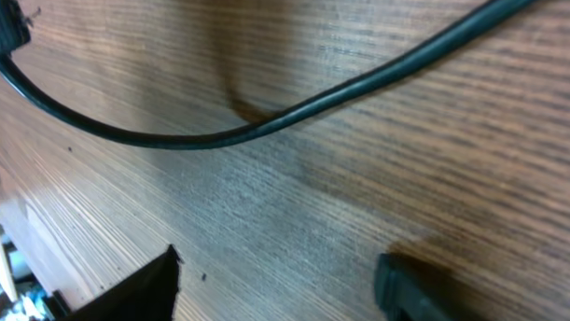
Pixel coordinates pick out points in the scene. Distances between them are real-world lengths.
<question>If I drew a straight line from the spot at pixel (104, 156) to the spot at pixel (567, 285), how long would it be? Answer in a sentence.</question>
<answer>The segment joining the spot at pixel (104, 156) and the spot at pixel (567, 285) has a length of 23.9 cm.</answer>
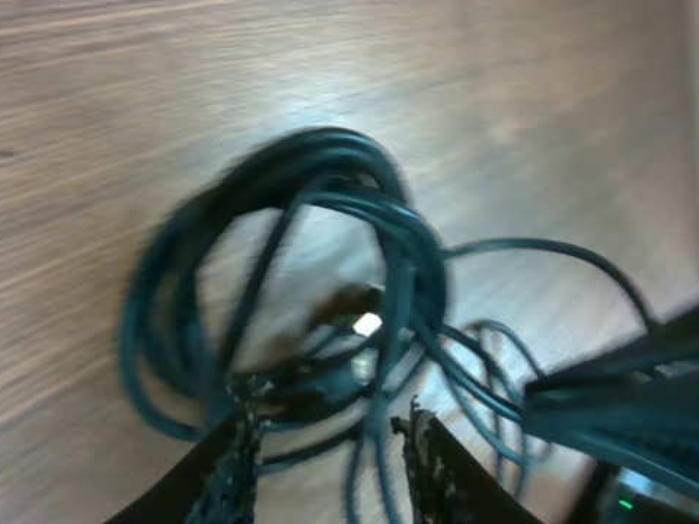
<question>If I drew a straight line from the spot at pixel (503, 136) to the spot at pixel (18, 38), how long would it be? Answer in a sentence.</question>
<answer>The segment joining the spot at pixel (503, 136) and the spot at pixel (18, 38) has a length of 28.9 cm.</answer>
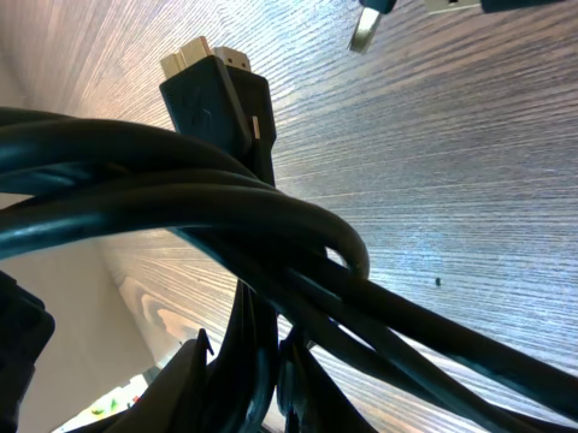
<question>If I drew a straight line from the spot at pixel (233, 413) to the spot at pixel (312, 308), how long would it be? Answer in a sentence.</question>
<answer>The segment joining the spot at pixel (233, 413) and the spot at pixel (312, 308) has a length of 3.5 cm.</answer>
